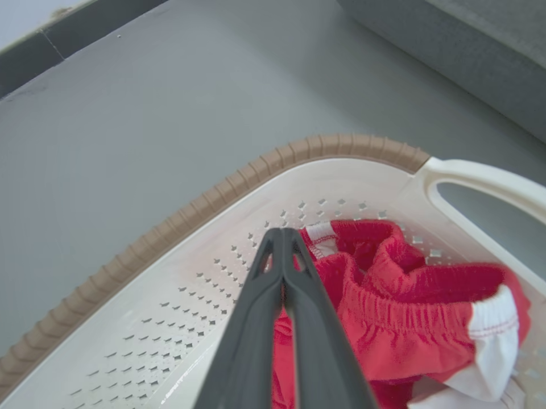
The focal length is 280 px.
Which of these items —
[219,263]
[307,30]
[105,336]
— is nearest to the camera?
[105,336]

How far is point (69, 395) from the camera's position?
135mm

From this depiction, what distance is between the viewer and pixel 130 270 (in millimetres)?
122

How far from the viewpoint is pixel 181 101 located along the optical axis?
36.1cm

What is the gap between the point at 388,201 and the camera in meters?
0.15

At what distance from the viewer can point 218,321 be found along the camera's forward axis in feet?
0.75

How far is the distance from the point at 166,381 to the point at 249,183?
0.20 meters

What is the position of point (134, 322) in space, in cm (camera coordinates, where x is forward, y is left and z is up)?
(14.9, 7.5, -6.5)

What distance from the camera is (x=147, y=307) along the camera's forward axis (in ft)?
0.49

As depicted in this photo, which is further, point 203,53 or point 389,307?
point 203,53

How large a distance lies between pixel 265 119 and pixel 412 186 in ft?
0.80

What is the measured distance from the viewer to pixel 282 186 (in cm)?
14.6

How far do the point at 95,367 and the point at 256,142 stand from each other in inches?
10.15

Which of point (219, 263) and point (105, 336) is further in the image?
point (219, 263)

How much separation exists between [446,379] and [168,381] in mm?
209

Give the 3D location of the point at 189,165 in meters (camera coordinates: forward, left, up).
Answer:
(0.323, 0.095, 0.045)

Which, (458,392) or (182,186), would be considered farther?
(182,186)

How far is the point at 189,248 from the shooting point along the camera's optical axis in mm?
136

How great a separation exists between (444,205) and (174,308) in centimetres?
16.5

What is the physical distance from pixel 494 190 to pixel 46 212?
1.303 ft

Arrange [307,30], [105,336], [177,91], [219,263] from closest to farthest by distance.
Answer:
1. [105,336]
2. [219,263]
3. [177,91]
4. [307,30]

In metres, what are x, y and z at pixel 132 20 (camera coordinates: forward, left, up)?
(0.429, 0.214, 0.280)

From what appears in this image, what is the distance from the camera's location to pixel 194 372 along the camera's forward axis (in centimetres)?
23.0
